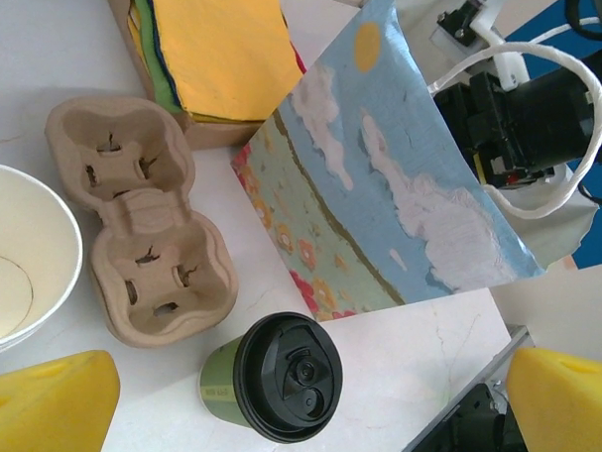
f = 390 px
Of the spot at (91, 378) and the spot at (457, 188), the lower depth value goes to the spot at (91, 378).
The spot at (364, 373) appears at a camera distance of 45.8 cm.
Relative to the camera, the lidless white-lined paper cup @ (17, 255) sits at a depth of 25.5 cm.
In camera coordinates, the spot at (513, 132) has a depth of 23.5 cm.
